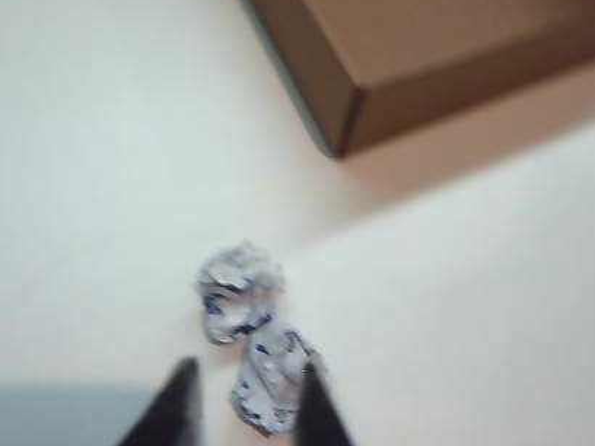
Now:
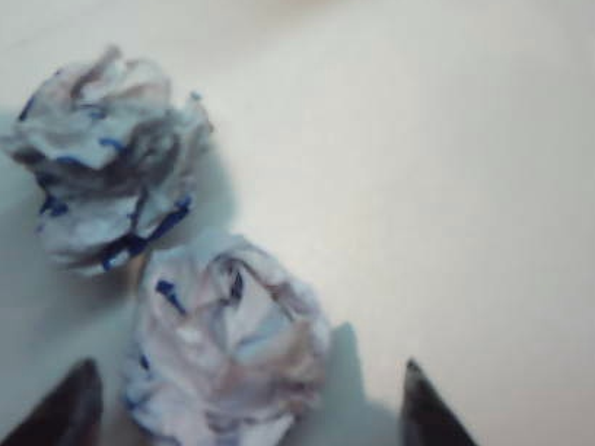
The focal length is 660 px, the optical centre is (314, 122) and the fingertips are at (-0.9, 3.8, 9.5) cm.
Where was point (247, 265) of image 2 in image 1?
[297, 337]
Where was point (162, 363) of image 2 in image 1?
[254, 385]
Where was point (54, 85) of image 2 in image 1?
[218, 254]
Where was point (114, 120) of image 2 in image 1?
[247, 270]
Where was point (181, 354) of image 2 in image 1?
[263, 379]
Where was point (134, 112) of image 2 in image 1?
[256, 268]
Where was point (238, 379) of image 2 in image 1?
[288, 390]
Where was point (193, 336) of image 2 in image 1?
[272, 367]
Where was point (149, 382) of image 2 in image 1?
[247, 392]
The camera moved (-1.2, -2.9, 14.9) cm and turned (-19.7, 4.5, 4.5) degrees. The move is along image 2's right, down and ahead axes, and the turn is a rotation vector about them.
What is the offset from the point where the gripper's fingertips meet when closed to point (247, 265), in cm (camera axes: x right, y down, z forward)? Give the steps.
In image 1: (297, 337)
Lens distortion: small
Without the rotation = (297, 337) rotated by (19.7, -4.5, -4.5) degrees = (254, 106)
Parallax in y = 106 - 265 = -159 px
Pixels from centre = 106 - 122 = -16 px
Depth = (focal length * move down - pixels from centre * move ahead) / parallax = (660 * (-2.9) - (-16) * 14.9) / (-159) = (-1914 - (-238.4)) / (-159) = -1675.6 / (-159) = 10.5 cm
Right of the camera = (x - centre x) * depth / focal length = (247 - 314) * 10.5 / 660 = -1.1 cm
Down from the camera = (y - centre y) * depth / focal length = (265 - 122) * 10.5 / 660 = 2.3 cm
From the fingertips = (right, down, depth) - fingertips = (-1.1, 2.3, 10.5) - (-0.9, 3.8, 9.5) = (-0.2, -1.5, 1.0) cm
Would closing now pinch that exact spot? no
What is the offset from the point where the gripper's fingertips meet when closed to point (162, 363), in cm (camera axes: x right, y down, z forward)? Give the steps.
In image 1: (254, 385)
Lens distortion: small
Without the rotation = (254, 385) rotated by (19.7, -4.5, -4.5) degrees = (218, 152)
Parallax in y = 152 - 363 = -211 px
Pixels from centre = 152 - 122 = 30 px
Depth = (focal length * move down - pixels from centre * move ahead) / parallax = (660 * (-2.9) - 30 * 14.9) / (-211) = (-1914 - 447) / (-211) = -2361 / (-211) = 11.2 cm
Right of the camera = (x - centre x) * depth / focal length = (162 - 314) * 11.2 / 660 = -2.6 cm
Down from the camera = (y - centre y) * depth / focal length = (363 - 122) * 11.2 / 660 = 4.1 cm
From the fingertips = (right, down, depth) - fingertips = (-2.6, 4.1, 11.2) - (-0.9, 3.8, 9.5) = (-1.7, 0.3, 1.7) cm
Would closing now pinch that exact spot? maybe
